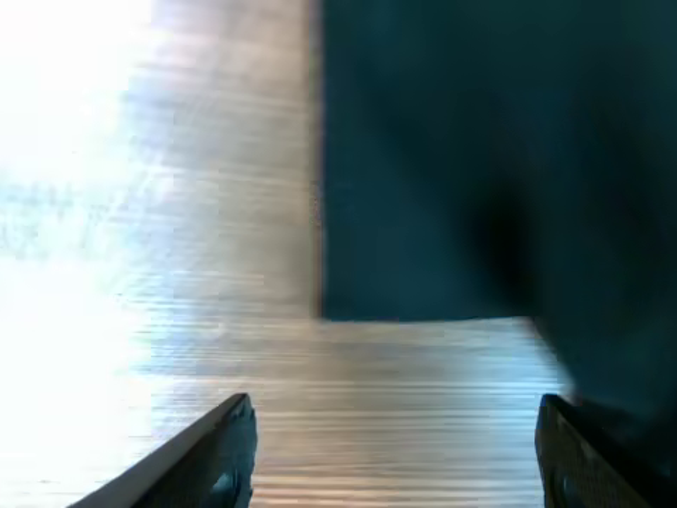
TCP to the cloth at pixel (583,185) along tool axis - 7 cm
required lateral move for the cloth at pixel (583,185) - right
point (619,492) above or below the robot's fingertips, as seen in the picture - below
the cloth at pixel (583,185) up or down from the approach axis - up
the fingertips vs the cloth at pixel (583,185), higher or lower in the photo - lower
